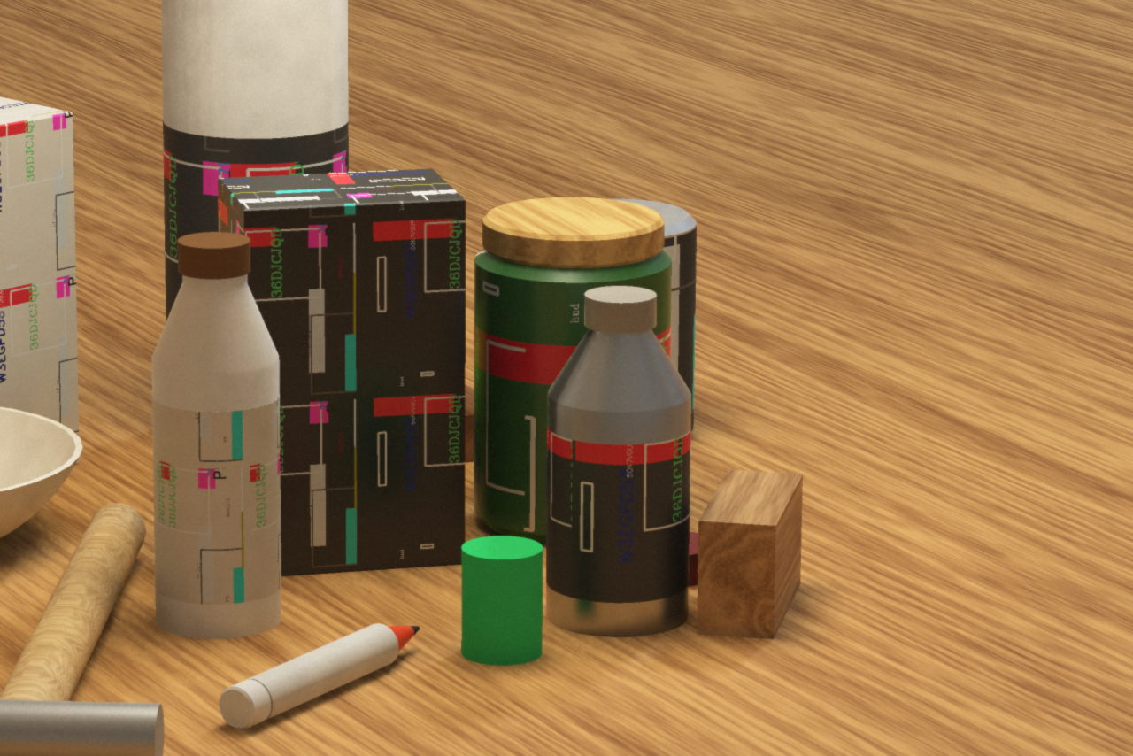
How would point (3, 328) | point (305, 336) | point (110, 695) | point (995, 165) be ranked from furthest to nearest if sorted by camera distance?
point (995, 165) > point (3, 328) > point (305, 336) > point (110, 695)

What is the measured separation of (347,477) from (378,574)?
0.148 feet

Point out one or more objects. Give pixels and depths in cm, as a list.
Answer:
- marker (312, 675): 182.0 cm
- cylinder (502, 600): 186.7 cm

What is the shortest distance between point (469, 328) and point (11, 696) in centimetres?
70.1

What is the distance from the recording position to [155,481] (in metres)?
1.907

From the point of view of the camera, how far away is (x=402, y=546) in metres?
2.000

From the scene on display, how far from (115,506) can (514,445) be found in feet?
0.585

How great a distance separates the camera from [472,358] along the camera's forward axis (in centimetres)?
236.0

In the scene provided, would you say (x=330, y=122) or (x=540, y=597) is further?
(x=330, y=122)

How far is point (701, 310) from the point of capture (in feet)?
8.081

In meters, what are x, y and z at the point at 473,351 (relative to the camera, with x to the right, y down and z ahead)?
(-0.048, -0.014, 2.374)

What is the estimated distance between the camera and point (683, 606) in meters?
1.928

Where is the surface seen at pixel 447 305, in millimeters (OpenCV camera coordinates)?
(-51, -31, 1977)

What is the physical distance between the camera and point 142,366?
7.674 feet

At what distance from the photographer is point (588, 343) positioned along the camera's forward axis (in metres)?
1.902

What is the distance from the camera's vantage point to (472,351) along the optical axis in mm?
2374

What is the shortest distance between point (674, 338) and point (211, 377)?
36.1cm

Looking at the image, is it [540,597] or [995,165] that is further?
[995,165]
